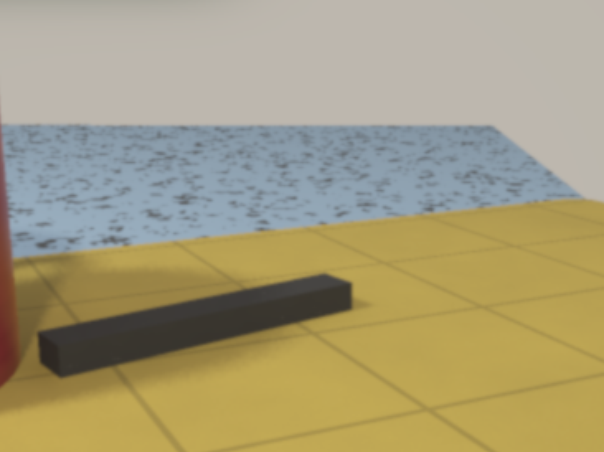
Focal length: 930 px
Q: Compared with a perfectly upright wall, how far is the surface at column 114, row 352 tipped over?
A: 0 deg
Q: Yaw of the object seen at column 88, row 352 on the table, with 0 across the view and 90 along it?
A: 37 deg
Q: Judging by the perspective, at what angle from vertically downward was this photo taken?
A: 77 deg
